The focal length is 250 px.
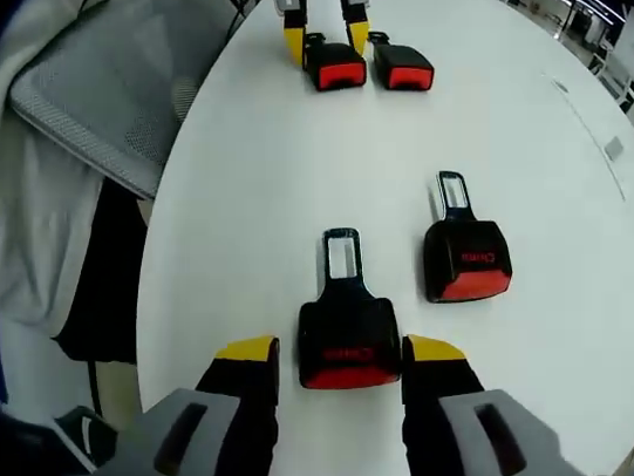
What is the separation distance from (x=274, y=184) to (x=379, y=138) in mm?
91

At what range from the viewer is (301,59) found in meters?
0.21

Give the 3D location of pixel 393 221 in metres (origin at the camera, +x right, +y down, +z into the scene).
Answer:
(0.050, -0.011, 0.158)

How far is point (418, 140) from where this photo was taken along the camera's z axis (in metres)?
0.18

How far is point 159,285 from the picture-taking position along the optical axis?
15.1 cm

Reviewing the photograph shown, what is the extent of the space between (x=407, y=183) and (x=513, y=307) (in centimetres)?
12.0

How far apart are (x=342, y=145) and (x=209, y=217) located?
0.12 meters

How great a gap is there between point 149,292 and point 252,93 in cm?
21.3

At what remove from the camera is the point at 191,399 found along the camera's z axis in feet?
0.19

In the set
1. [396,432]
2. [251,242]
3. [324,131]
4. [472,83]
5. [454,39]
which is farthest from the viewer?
[454,39]

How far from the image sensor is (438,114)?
19.8cm

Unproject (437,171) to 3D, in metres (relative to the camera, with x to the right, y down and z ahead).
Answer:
(0.093, -0.051, 0.171)

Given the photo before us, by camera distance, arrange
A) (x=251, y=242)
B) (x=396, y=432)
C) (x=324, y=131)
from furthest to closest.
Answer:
(x=324, y=131)
(x=251, y=242)
(x=396, y=432)

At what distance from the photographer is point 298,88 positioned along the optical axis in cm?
22.1

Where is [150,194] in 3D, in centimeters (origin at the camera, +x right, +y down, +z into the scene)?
(-15.0, -3.8, 18.5)

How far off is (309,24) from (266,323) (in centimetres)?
44.4

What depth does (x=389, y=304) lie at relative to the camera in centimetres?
12.1

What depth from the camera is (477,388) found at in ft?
0.20

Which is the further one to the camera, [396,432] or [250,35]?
[250,35]

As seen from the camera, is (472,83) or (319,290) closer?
(319,290)

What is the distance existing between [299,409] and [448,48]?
1.561 ft

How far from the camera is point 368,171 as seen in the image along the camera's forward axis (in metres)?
0.17

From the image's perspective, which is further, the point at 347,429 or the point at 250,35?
the point at 250,35
